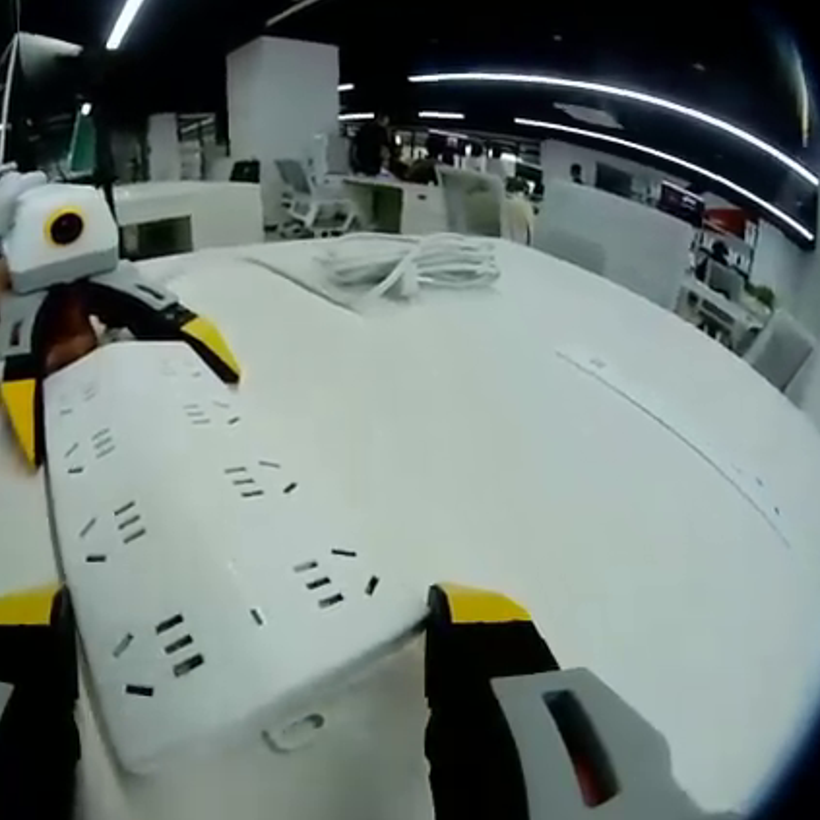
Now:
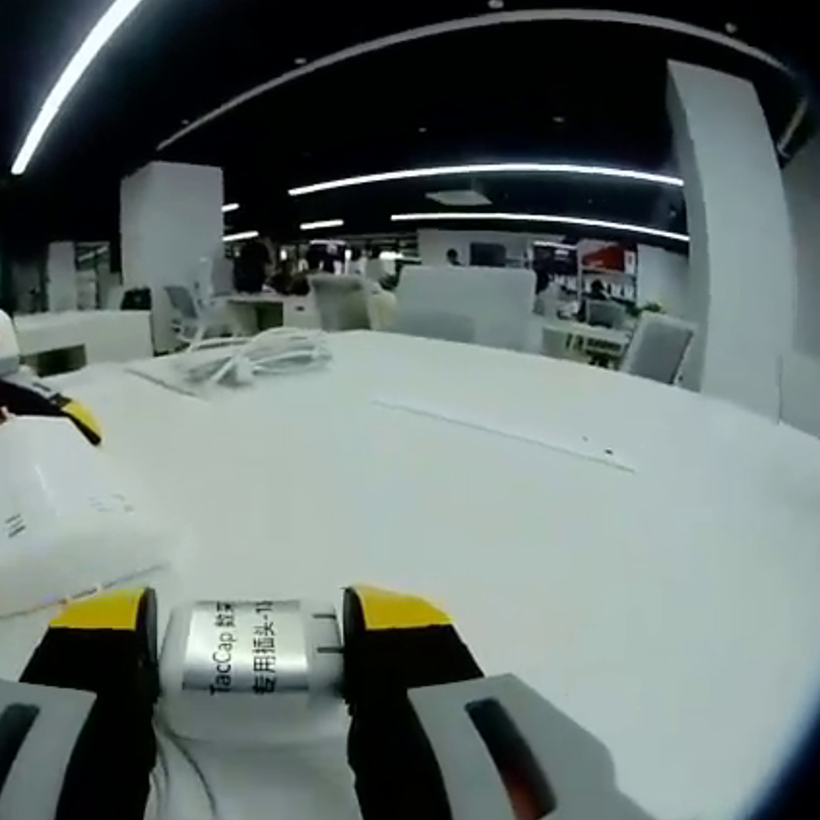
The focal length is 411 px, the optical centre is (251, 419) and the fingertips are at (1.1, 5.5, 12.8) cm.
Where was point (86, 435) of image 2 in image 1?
[216, 369]
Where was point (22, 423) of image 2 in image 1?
[122, 353]
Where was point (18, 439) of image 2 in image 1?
[118, 379]
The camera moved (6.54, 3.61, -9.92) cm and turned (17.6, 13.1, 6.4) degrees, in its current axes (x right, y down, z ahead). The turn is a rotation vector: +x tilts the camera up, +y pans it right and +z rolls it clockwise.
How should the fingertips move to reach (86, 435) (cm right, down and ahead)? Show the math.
Match in image 1: (216, 369)
Lens distortion: small
Corrected for the turn = (216, 369) rotated by (-17.6, -13.1, -6.4) degrees = (118, 507)
Parallax in y = 507 - 435 = 72 px
Pixels from centre = 507 - 419 = 88 px
Depth = (focal length * move down - pixels from centre * move ahead) / parallax = (411 * 3.61 - 88 * (-9.92)) / 72 = (1483.71 - (-872.96)) / 72 = 2356.67 / 72 = 32.7 cm
Right of the camera ~ -13.9 cm
Down from the camera ~ 1.3 cm
Offset = (right, down, depth) - fingertips = (-13.9, 1.3, 32.7) - (1.1, 5.5, 12.8) = (-15.0, -4.2, 19.9) cm
Between the fingers? no
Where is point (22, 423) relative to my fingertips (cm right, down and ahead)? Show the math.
Match in image 1: (122, 353)
Lens distortion: significant, but it mostly cancels in the depth
Corrected for the turn = (122, 353) rotated by (-17.6, -13.1, -6.4) degrees = (7, 503)
Parallax in y = 503 - 423 = 80 px
Pixels from centre = 503 - 419 = 84 px
Depth = (focal length * move down - pixels from centre * move ahead) / parallax = (411 * 3.61 - 84 * (-9.92)) / 80 = (1483.71 - (-833.28)) / 80 = 2316.99 / 80 = 29.0 cm
Right of the camera ~ -18.2 cm
Down from the camera ~ 0.3 cm
Offset = (right, down, depth) - fingertips = (-18.2, 0.3, 29.0) - (1.1, 5.5, 12.8) = (-19.3, -5.2, 16.2) cm
Between the fingers? no
